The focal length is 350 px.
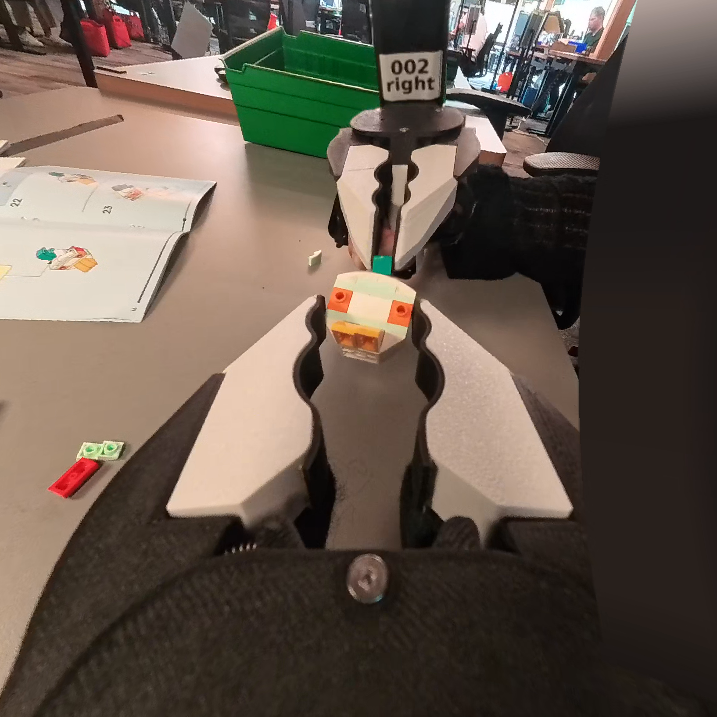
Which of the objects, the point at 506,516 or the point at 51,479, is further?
the point at 51,479

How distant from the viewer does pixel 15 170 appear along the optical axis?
0.332 meters

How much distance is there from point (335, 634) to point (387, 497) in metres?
0.134

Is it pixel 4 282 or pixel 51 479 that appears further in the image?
pixel 4 282

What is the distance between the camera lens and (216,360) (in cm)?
22.3

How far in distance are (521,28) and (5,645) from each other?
21.325 feet

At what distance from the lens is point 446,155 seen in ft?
0.620

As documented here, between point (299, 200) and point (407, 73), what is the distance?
0.212m

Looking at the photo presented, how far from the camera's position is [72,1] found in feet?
7.902

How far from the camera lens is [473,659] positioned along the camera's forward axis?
0.045m

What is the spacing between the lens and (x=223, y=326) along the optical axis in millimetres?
245

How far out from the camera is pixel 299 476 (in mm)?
71

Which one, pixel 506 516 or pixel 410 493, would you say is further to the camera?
pixel 410 493

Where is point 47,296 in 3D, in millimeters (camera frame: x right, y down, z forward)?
(-207, -42, 242)

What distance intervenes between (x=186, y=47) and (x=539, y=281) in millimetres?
4714

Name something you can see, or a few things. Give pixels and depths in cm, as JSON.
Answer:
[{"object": "small lego build", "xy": [369, 317], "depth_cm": 13.4}, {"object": "open instruction booklet", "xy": [65, 244], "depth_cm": 27.6}, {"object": "red plate", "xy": [74, 478], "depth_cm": 16.2}, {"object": "light green plate", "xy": [96, 449], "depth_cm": 17.2}, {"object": "dark sleeve", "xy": [521, 226], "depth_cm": 29.4}]

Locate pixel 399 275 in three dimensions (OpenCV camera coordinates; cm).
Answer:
(3.5, -7.0, 29.1)

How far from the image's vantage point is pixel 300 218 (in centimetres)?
36.9
